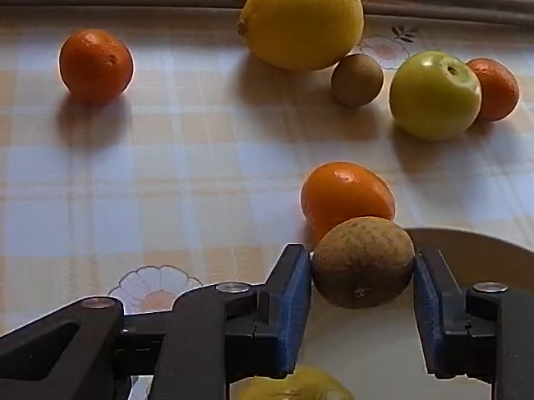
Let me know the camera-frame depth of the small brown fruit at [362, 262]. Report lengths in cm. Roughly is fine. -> About 14 centimeters
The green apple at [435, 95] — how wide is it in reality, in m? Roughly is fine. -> About 0.05 meters
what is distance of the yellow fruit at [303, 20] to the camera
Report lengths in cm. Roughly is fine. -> About 30 centimeters
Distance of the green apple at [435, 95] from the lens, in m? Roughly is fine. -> About 0.30 meters
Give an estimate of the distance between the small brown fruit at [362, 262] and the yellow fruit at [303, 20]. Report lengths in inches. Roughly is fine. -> About 7 inches
